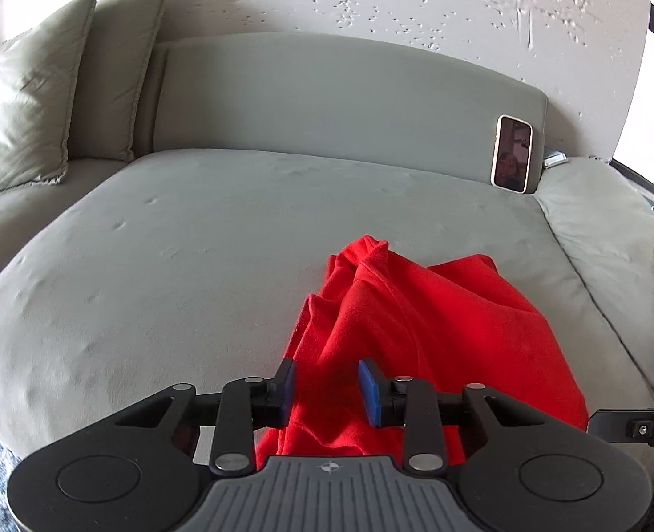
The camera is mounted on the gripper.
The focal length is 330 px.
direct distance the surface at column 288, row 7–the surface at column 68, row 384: 32.0 inches
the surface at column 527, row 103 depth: 21.9 inches
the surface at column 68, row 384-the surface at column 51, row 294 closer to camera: the surface at column 68, row 384
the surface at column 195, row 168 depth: 20.0 inches
